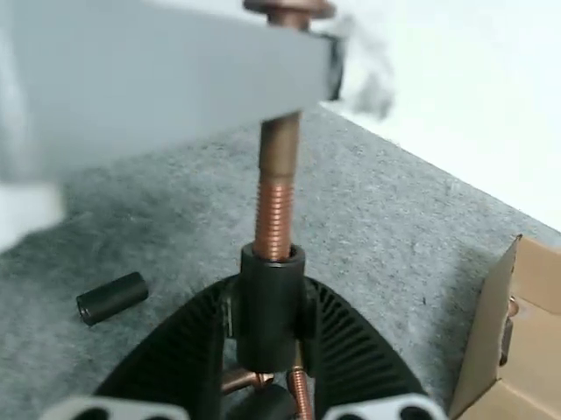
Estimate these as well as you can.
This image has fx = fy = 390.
Prompt: Give me the difference in range between pixel column 467, row 126 and pixel column 327, row 332, the first being farther. Say it as you would aloud.
Response: Thirty-four centimetres.

Prompt: From where this photo was taken, how far away is pixel column 486, row 31? Say it as you would aloud.
Response: Thirty-nine centimetres.

Prompt: Distance of pixel column 188, row 367 from the lens? Say it as you would aloud.
Response: Nine centimetres.

Prompt: Find the depth of pixel column 528, row 261. Say it as you would aloud.
Response: Thirty-one centimetres.

Prompt: Does pixel column 483, row 164 fall at a range of less than 20 centimetres from the camera?
Response: No.

Prompt: is the camera less than 40 centimetres away from pixel column 31, row 377
Response: Yes.

